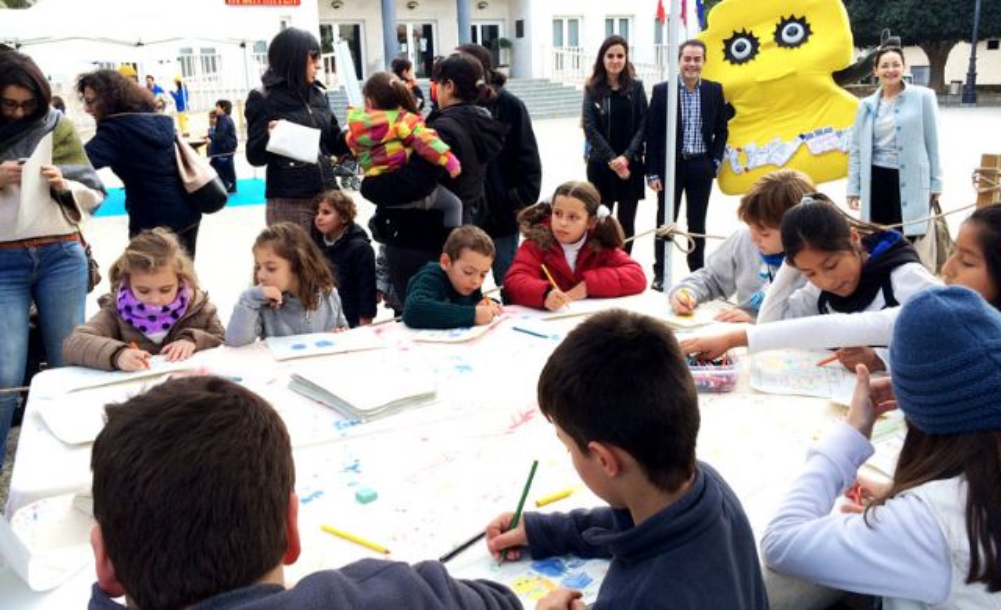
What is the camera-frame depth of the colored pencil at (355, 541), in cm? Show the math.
Edges: (320, 525), (390, 553)
True size parallel to the image plane ≈ 12.5 cm
Size in the image = √((390 - 320)² + (553 - 525)²) = 75 px
Focal length ≈ 840 px
Distance = focal length × true size / size in the image = 840 × 12.5 / 75 = 140.0 cm
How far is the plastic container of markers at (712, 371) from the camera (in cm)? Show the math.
Edges: (691, 373), (738, 373)
True size parallel to the image plane ≈ 11.3 cm
Size in the image = 738 - 691 = 47 px
Distance = focal length × true size / size in the image = 840 × 11.3 / 47 = 202.0 cm
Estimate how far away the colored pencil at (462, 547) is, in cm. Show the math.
Edges: (439, 562), (486, 532)
True size parallel to the image plane ≈ 9.1 cm
Size in the image = √((486 - 439)² + (562 - 532)²) = 56 px
Distance = focal length × true size / size in the image = 840 × 9.1 / 56 = 136.5 cm
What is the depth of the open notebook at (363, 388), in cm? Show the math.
Edges: (292, 390), (433, 373)
True size parallel to the image plane ≈ 34.0 cm
Size in the image = √((433 - 292)² + (390 - 373)²) = 142 px
Distance = focal length × true size / size in the image = 840 × 34.0 / 142 = 201.1 cm
